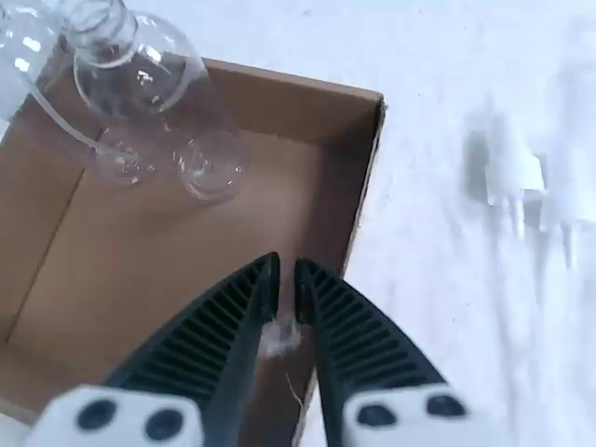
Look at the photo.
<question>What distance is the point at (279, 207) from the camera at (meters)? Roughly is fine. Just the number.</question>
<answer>0.21</answer>
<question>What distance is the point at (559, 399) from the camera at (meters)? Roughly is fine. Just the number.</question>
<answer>0.18</answer>
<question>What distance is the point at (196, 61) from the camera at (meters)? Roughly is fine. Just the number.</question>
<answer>0.15</answer>
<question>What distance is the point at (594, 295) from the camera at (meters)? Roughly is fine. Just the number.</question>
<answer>0.18</answer>
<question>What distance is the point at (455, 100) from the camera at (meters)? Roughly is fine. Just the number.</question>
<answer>0.22</answer>
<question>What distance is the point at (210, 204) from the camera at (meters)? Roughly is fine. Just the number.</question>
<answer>0.22</answer>
